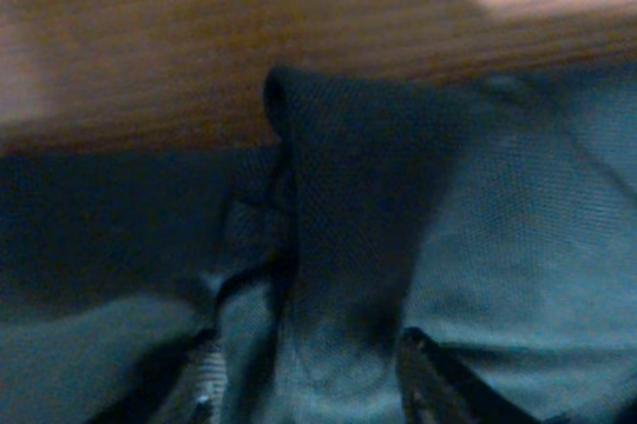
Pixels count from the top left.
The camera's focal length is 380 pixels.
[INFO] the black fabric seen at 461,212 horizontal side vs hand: Right
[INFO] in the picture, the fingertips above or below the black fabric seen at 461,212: Below
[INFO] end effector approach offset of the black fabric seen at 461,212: 1.3 cm
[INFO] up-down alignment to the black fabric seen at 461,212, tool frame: Up by 3.1 cm
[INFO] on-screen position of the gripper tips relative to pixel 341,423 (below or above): Above
